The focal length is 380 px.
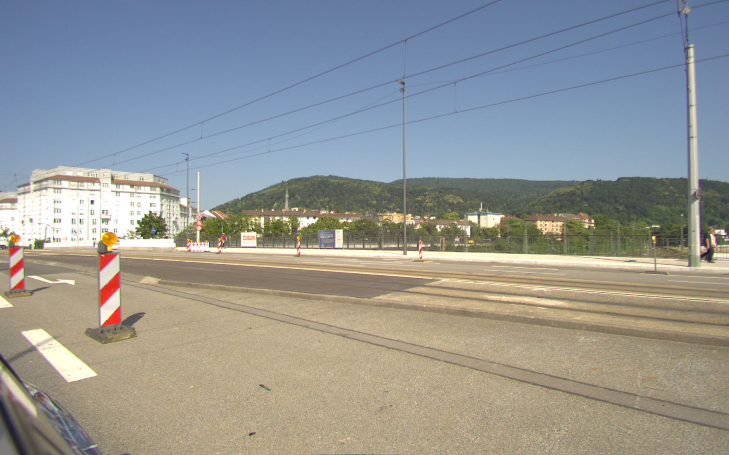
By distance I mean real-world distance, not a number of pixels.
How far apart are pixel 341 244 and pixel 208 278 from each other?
26.2 meters

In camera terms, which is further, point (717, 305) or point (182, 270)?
point (182, 270)

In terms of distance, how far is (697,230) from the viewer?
1663 centimetres

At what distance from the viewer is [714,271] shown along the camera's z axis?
15.9m

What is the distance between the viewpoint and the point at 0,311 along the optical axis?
7.37 metres

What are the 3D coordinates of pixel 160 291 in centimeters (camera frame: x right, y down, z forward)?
(-502, 161, 955)

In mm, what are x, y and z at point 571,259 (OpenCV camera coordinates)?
(11979, 1818, 21287)

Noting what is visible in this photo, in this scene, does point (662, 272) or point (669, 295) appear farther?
point (662, 272)

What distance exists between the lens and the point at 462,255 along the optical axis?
26172 millimetres

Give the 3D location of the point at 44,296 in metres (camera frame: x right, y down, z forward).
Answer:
(-7.58, 1.65, 9.14)

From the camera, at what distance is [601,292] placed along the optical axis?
748 cm

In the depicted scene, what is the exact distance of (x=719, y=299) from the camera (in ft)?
21.6

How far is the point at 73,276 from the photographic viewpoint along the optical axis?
545 inches

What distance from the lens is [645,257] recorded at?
70.9 ft

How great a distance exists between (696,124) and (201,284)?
2107cm

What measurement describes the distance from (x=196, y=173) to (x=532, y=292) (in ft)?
154

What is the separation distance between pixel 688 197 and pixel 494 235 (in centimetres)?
1165

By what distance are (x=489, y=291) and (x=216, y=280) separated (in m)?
7.24

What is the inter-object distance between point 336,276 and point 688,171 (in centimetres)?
1686

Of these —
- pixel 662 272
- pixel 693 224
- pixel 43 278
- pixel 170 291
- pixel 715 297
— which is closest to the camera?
pixel 715 297

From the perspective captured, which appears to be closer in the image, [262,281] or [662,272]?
[262,281]

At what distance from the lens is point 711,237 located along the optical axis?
18425 mm

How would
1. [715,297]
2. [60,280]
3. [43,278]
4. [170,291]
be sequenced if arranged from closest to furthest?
[715,297], [170,291], [60,280], [43,278]
